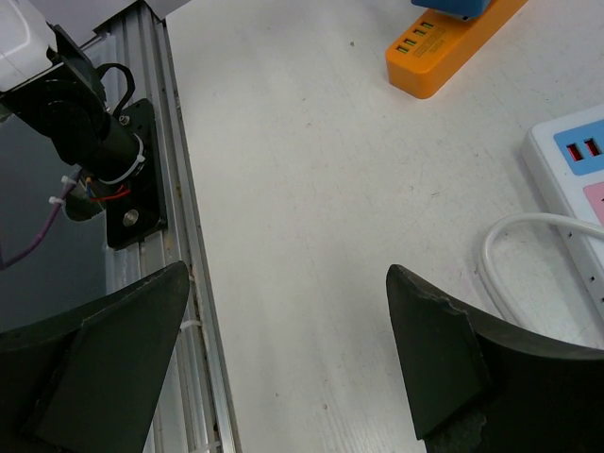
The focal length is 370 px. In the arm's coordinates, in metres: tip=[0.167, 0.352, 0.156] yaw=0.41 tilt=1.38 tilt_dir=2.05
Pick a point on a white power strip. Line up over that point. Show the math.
White power strip: at (562, 150)
Going straight down, the gripper lands at: (359, 340)
Gap right in the picture: about 0.148 m
Gap up in the picture: about 0.102 m
Picture right, in the arm's axes = (cos(yaw), sin(yaw)) = (cos(0.41), sin(0.41)) = (0.917, 0.399)
Picture up, in the arm's axes = (-sin(yaw), cos(yaw)) = (-0.399, 0.917)
Move = gap right * picture right + gap up * picture up = 0.148 * (0.917, 0.399) + 0.102 * (-0.399, 0.917) = (0.095, 0.153) m
Goal = tip + move = (0.167, 0.352) + (0.095, 0.153) = (0.262, 0.505) m
Distance to move = sqrt(0.095^2 + 0.153^2) = 0.180 m
Lined up before the move (within 0.02 m)? 0.180 >= 0.02, so no
